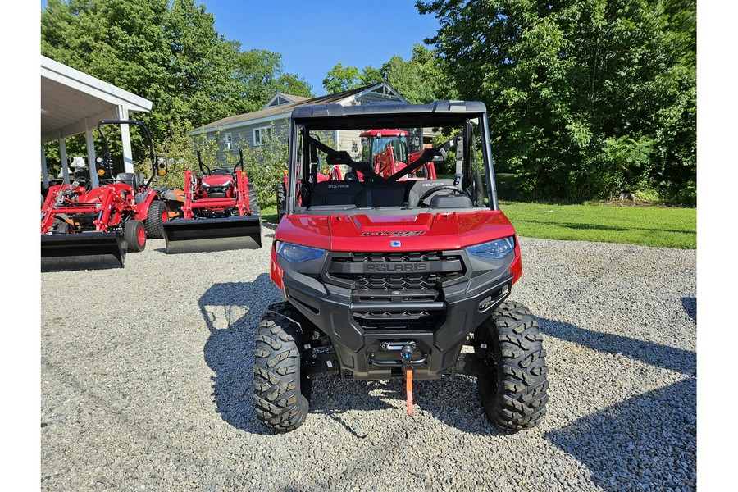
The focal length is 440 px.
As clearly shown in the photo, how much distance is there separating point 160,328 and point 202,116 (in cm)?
2908

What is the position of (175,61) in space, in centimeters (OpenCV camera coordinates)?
(-1243, -1180, 2847)

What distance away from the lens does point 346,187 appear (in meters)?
3.51

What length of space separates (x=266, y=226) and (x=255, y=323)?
7328mm

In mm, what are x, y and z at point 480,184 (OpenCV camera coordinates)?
(819, -453, 3250)

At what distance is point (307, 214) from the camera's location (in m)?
3.06

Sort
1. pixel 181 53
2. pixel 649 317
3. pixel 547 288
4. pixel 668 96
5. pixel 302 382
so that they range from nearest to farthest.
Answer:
pixel 302 382
pixel 649 317
pixel 547 288
pixel 668 96
pixel 181 53

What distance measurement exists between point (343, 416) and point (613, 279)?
4.79m

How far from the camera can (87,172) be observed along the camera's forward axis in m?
22.6

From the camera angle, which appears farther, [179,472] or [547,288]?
[547,288]

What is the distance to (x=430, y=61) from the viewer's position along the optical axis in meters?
47.0

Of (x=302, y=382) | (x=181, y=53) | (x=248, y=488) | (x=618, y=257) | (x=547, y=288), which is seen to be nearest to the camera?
(x=248, y=488)

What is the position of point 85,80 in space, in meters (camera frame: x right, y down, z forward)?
(-6.38, -3.72, 10.00)

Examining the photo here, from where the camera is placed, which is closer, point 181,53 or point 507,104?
point 507,104

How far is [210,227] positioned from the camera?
27.5 ft

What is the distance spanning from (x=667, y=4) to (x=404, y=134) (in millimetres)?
13816

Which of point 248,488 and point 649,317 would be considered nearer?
point 248,488

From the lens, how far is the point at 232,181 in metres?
9.80

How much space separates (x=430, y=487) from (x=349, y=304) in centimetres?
104

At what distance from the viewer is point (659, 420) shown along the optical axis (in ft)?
9.27

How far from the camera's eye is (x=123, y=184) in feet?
29.3

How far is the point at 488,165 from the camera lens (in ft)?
9.59

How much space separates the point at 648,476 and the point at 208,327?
155 inches
